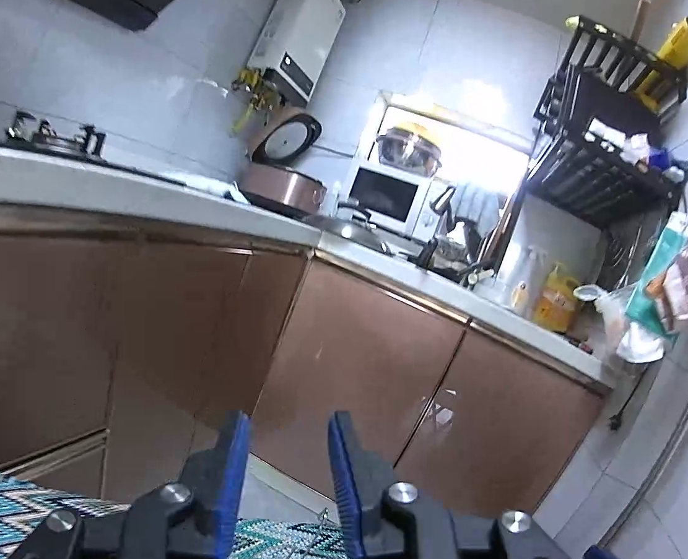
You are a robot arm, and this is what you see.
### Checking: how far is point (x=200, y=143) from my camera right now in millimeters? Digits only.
1212

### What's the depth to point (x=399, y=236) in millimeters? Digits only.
1471

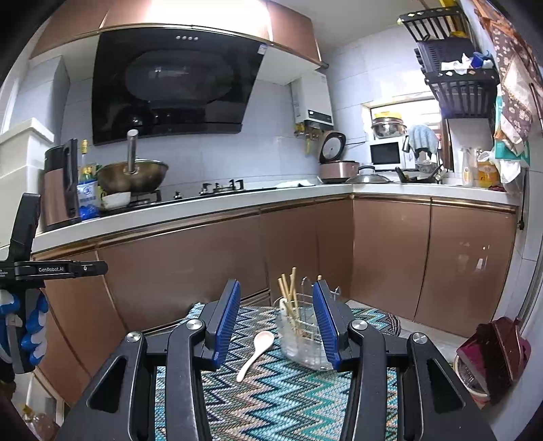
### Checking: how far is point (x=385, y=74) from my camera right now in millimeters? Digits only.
1146

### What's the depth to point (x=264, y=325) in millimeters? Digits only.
521

